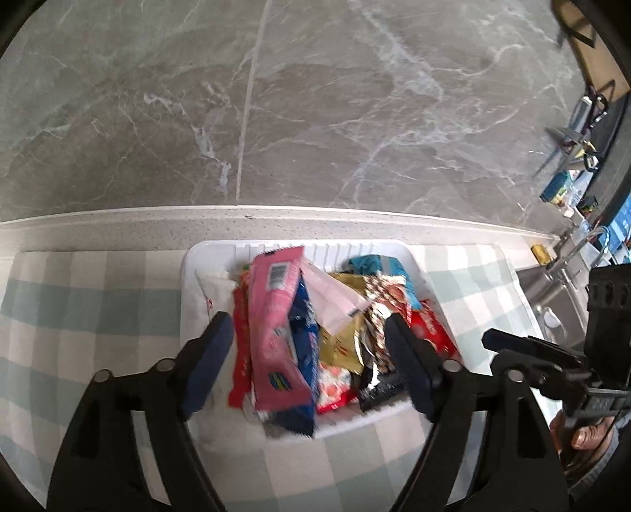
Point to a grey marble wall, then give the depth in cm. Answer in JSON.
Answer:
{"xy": [316, 118], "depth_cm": 18.6}

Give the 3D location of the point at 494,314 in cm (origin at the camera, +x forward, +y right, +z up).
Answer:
(32.2, 31.9, -10.3)

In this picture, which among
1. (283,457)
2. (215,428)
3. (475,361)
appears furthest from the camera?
(475,361)

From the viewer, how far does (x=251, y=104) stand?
0.164 m

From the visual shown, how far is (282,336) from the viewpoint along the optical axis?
0.507 ft

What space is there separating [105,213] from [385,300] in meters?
0.302

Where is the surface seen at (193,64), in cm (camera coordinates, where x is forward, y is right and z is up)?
(12.3, -8.5, 13.9)

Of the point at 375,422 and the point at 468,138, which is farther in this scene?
the point at 468,138

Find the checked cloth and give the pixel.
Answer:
[79,315]

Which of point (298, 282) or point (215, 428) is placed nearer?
point (215, 428)

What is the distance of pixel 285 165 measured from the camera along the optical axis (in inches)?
8.69

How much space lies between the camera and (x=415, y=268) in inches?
11.89

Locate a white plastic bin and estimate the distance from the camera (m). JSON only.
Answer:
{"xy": [189, 275], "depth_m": 0.216}

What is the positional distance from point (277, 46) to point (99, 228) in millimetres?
251

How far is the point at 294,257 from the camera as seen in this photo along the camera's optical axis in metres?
0.176

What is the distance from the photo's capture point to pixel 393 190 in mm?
275

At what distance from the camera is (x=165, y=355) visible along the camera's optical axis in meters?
0.186

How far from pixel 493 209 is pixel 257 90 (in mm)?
435

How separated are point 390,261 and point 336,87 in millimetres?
180

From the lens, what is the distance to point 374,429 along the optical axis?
18.7cm
